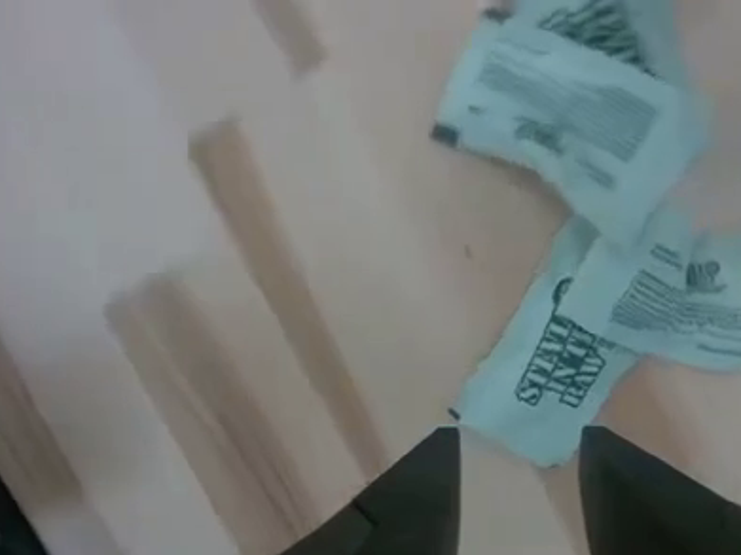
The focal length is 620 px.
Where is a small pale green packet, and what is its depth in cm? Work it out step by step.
Pixel: (690, 300)
Opposite edges: (668, 358), (699, 233)
Apparent size = sqrt((699 - 668)**2 + (358 - 233)**2) = 129 px
Real size ~ 3.2 cm
Depth = focal length * real size / apparent size = 620 * 3.2 / 129 = 15.4 cm
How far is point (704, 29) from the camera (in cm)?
14.7
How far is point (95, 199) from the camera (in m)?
0.17
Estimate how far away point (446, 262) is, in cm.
16.1
